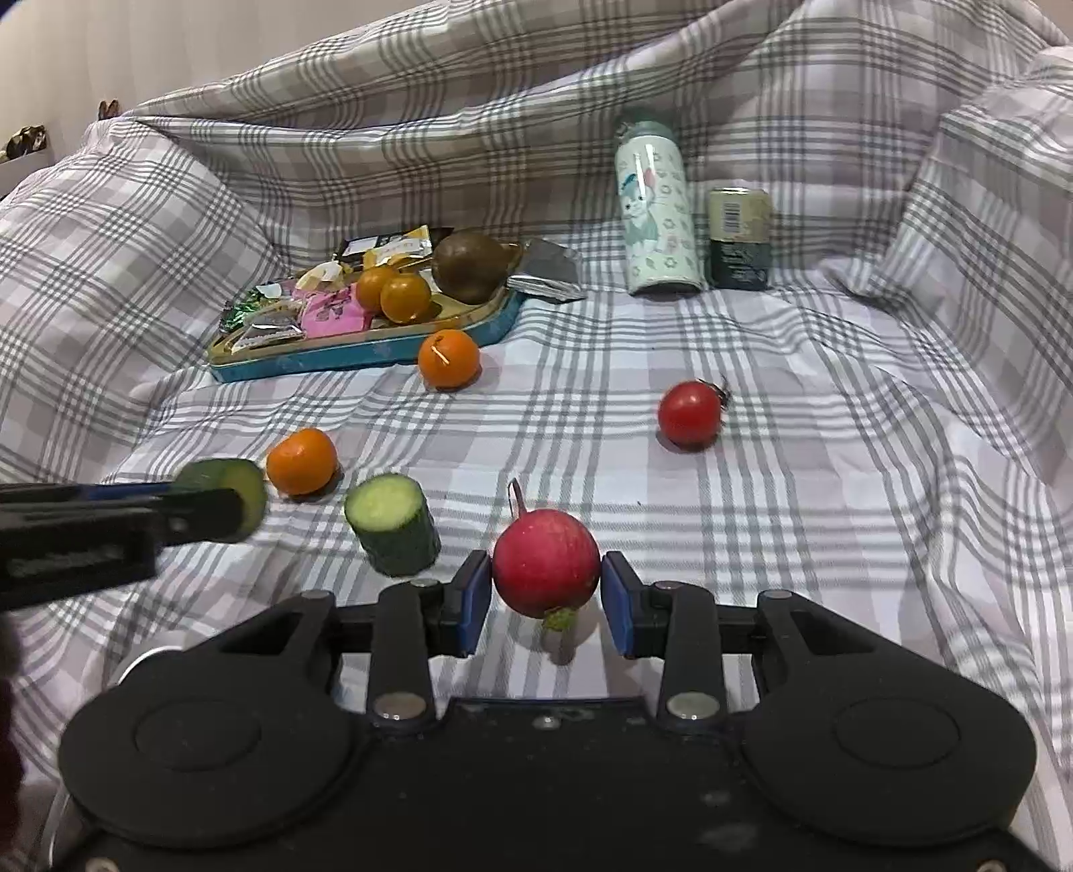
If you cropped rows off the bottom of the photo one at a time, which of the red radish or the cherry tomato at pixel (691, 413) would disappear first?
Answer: the red radish
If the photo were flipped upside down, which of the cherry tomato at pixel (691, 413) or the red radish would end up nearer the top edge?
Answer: the red radish
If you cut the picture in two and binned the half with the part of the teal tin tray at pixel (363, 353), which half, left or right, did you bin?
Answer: left
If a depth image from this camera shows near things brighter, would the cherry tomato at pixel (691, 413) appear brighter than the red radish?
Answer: no
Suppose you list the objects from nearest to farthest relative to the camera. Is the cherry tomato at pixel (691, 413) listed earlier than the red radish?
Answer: no
